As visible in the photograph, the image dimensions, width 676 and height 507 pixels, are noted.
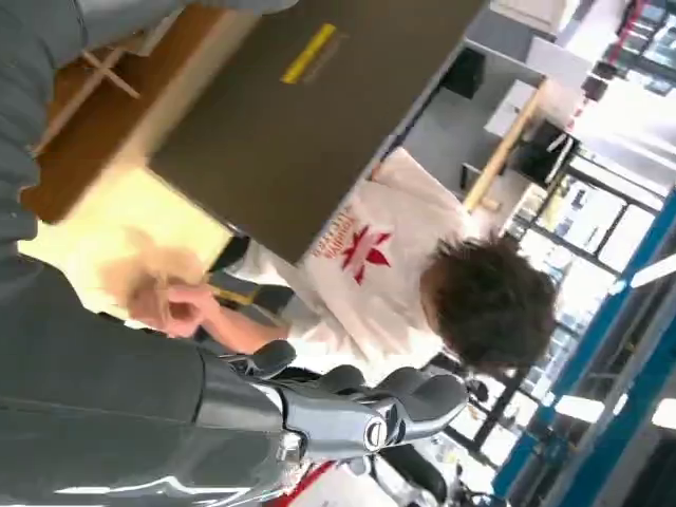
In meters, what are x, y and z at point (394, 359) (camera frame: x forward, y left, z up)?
(0.925, -0.115, -0.216)

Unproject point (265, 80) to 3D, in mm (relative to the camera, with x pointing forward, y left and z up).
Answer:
(453, 71, 171)

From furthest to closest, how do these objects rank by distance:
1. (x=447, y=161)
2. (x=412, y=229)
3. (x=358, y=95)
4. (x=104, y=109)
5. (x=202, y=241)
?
(x=447, y=161) → (x=412, y=229) → (x=202, y=241) → (x=358, y=95) → (x=104, y=109)

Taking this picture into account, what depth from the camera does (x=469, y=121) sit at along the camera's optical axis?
3145mm

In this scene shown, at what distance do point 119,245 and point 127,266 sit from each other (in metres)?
0.039

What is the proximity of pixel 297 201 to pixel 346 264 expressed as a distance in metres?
0.619

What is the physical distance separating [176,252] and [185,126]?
19.6 cm

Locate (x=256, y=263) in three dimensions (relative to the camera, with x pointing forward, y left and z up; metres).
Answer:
(1.052, 0.187, -0.023)

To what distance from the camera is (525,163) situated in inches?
124.14

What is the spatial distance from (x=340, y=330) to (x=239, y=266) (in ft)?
0.977

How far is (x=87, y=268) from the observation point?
19.73 inches

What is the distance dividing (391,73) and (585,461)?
440.2 centimetres

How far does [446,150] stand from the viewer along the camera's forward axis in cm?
311.9

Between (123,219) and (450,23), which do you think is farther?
(123,219)

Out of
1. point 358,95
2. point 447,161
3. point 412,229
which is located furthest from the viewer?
point 447,161

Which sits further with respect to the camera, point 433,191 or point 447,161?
point 447,161

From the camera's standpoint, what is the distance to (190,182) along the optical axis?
437 millimetres

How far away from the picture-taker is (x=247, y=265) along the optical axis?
1.064m

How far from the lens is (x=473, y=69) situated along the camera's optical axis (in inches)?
121.07

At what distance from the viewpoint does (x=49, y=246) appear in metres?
0.444

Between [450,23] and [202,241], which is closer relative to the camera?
[450,23]

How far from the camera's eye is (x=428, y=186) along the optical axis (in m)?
1.013

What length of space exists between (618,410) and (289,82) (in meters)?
4.482
